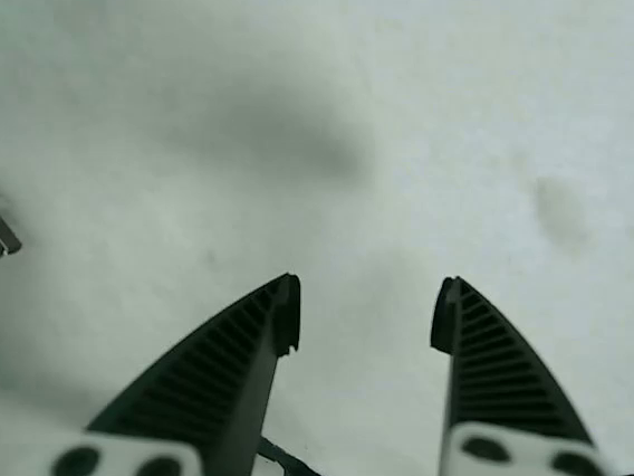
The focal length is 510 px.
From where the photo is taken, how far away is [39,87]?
0.507 ft

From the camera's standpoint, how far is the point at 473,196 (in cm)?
15.6

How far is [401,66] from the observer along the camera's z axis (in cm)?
13.5

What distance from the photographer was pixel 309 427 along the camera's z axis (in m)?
0.248

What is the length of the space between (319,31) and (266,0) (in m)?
0.016

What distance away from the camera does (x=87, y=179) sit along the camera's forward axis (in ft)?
0.571

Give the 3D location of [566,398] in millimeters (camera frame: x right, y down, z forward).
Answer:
(42, 27, 87)

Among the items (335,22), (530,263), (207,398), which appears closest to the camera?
(207,398)

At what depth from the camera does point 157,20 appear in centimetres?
13.6

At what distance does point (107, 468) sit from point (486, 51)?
0.122 metres

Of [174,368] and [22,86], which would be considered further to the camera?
[22,86]

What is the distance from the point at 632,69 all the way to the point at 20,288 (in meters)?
0.232

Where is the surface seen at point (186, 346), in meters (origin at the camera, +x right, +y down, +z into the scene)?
(-0.026, 0.022, 0.102)

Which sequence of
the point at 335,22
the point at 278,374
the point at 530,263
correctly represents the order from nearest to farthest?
the point at 335,22 < the point at 530,263 < the point at 278,374

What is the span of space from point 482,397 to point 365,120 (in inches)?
3.35

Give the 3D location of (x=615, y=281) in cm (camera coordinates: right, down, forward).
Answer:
(9.7, 1.4, 16.6)

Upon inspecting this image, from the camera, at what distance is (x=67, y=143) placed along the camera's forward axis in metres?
0.166

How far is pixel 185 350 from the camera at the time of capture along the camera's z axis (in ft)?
0.331

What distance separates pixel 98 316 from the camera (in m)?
0.220

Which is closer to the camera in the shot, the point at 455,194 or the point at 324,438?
the point at 455,194

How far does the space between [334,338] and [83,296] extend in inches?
4.17

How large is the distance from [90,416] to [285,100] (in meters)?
0.217

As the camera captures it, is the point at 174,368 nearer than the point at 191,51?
Yes
